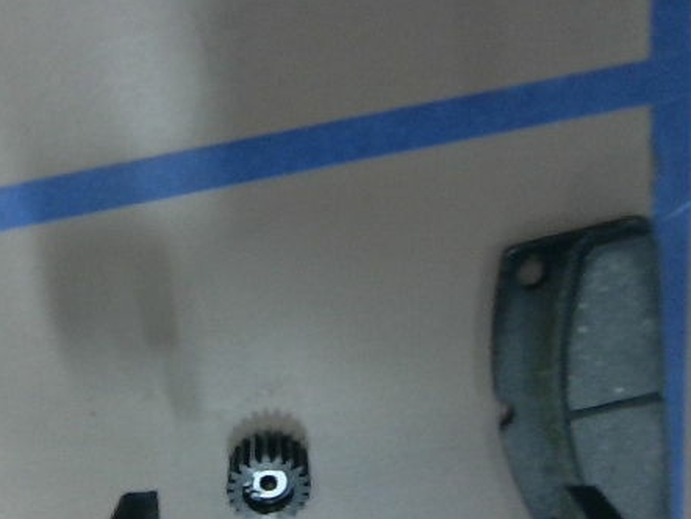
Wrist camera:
Question: From the camera's viewpoint, is point (300, 66) closer in than point (552, 504)? (Y/N)
Answer: Y

Question: How much distance separates the camera from point (627, 497)? Round it. Reply in plain English.
Answer: The depth is 0.20 m.

Question: Along the viewing direction, how far away is point (413, 461)? Round it. Reply in plain English.
Answer: About 0.20 m from the camera.

Question: Along the viewing direction, how far away is point (544, 274)? Round it. Reply in plain English.
Answer: It's roughly 0.18 m from the lens.

Question: Need depth of point (621, 335) from the camera. Round it. Reply in plain English.
Answer: Roughly 0.18 m.

Question: Compute the depth of point (632, 66) in camera coordinates. Round it. Reply in plain English.
Answer: Depth: 0.17 m.

